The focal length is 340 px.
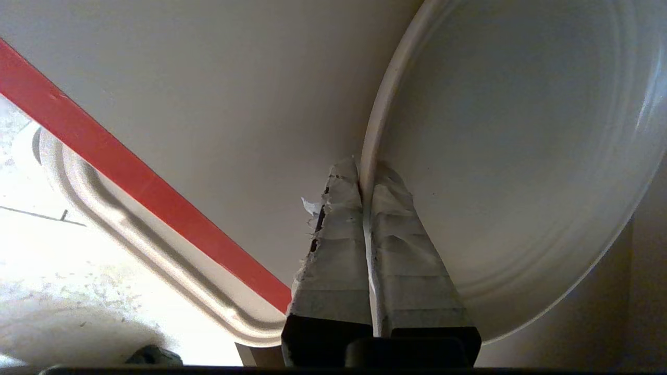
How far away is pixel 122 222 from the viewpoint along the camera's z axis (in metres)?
0.196

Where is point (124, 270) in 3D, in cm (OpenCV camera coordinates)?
(-36.7, 13.9, 58.4)

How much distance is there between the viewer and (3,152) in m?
0.452

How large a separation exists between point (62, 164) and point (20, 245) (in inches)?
18.16

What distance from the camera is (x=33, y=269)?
1.692 feet

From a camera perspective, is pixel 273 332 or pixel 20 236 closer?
pixel 273 332

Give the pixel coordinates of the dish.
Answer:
[515, 156]

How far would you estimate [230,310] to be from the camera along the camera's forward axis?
0.755 ft

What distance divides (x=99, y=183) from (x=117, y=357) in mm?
614

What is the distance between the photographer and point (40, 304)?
0.536 meters

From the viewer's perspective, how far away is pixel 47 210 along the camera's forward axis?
50.0 centimetres

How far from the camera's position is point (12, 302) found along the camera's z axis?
516 millimetres

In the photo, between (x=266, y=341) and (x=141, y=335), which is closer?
(x=266, y=341)

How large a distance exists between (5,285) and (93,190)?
0.502 m

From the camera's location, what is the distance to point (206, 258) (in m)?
0.219

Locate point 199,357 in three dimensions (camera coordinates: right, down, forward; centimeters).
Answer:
(-29.2, 35.8, 72.0)

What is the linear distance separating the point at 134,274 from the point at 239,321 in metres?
0.466

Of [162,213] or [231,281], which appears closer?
[162,213]
